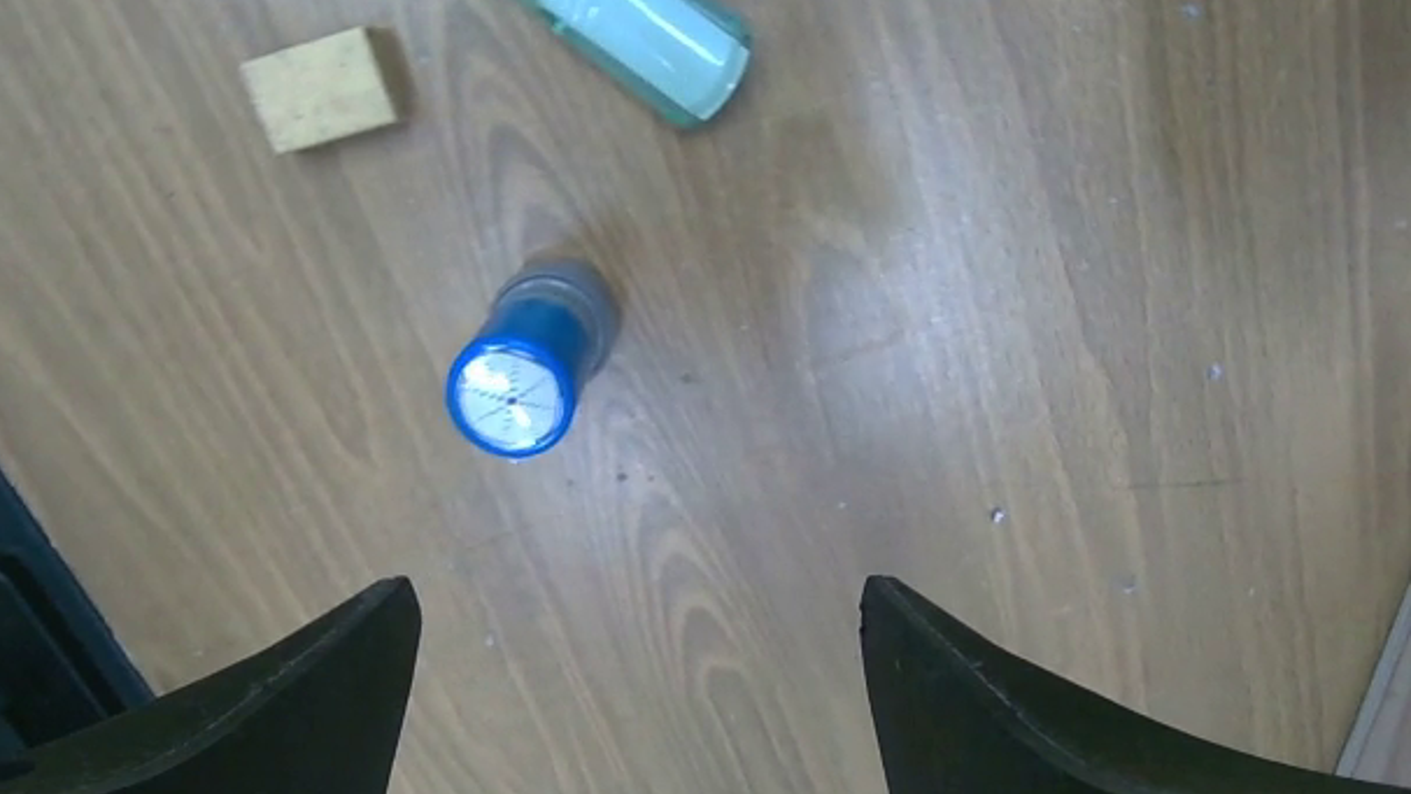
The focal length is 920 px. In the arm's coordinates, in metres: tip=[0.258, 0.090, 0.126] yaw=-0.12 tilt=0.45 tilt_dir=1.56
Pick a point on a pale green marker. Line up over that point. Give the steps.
Pale green marker: at (636, 19)
Spot straight below the gripper: (671, 379)
Gap right in the image ≈ -0.006 m
Gap up in the image ≈ 0.090 m
Image right, in the arm's axes = (cos(yaw), sin(yaw)) = (cos(-0.12), sin(-0.12)) = (0.993, -0.120)
Image up, in the arm's axes = (-sin(yaw), cos(yaw)) = (0.120, 0.993)
Move = gap right * image right + gap up * image up = -0.006 * (0.993, -0.120) + 0.090 * (0.120, 0.993) = (0.005, 0.090) m
Goal = tip + move = (0.258, 0.090) + (0.005, 0.090) = (0.263, 0.180) m
Distance to move = sqrt(0.005^2 + 0.090^2) = 0.090 m
Lined up before moving (within 0.02 m)? 0.090 >= 0.02, so no
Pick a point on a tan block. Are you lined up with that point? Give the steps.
Tan block: at (322, 89)
Spot straight below the gripper: (671, 379)
Gap right in the image ≈ -0.081 m
Gap up in the image ≈ 0.076 m
Image right, in the arm's axes = (cos(yaw), sin(yaw)) = (cos(-0.12), sin(-0.12)) = (0.993, -0.120)
Image up, in the arm's axes = (-sin(yaw), cos(yaw)) = (0.120, 0.993)
Move = gap right * image right + gap up * image up = -0.081 * (0.993, -0.120) + 0.076 * (0.120, 0.993) = (-0.071, 0.085) m
Goal = tip + move = (0.258, 0.090) + (-0.071, 0.085) = (0.187, 0.175) m
Distance to move = sqrt((-0.071)^2 + 0.085^2) = 0.111 m
Lined up (within 0.02 m)? 0.111 >= 0.02, so no
